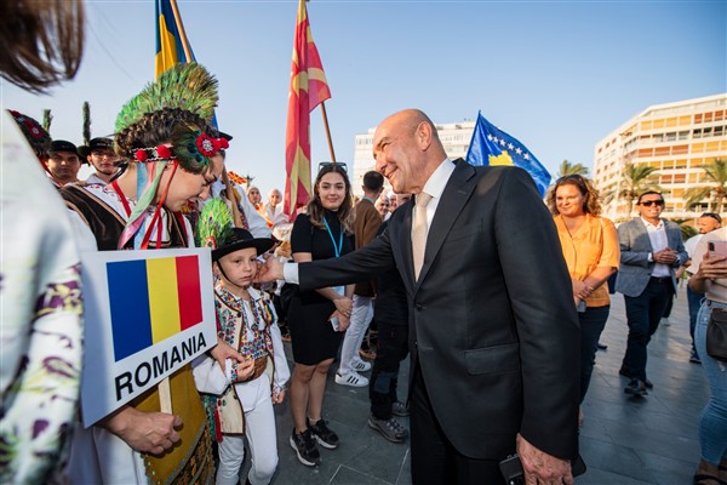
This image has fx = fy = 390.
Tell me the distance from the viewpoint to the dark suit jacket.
1.24 m.
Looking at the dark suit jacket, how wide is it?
0.52 m.
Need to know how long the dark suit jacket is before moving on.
0.90 m.
